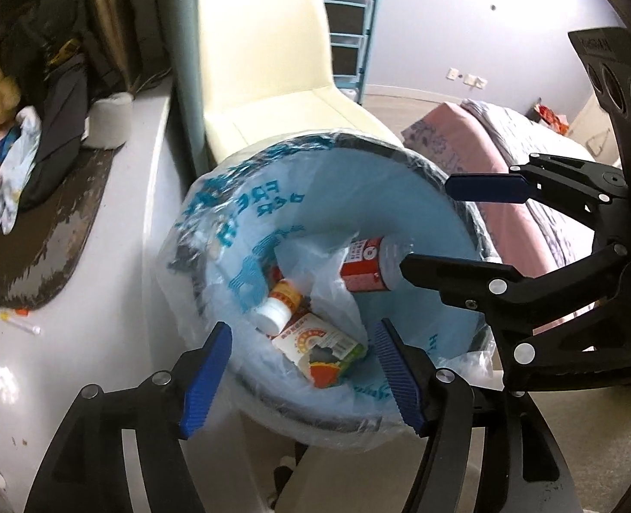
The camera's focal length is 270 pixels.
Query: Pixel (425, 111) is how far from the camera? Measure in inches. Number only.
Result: 60.6
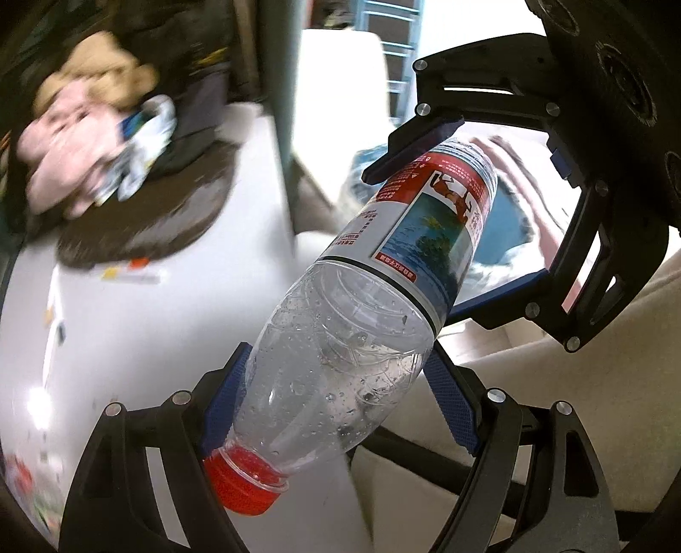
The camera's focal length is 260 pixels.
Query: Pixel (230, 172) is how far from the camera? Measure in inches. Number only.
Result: 15.0
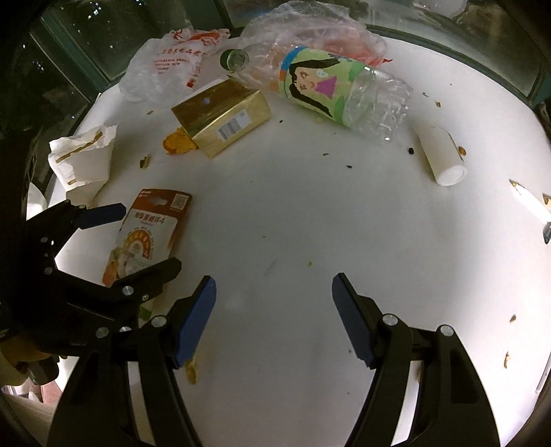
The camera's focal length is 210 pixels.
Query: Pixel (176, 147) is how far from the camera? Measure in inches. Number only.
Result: 7.5
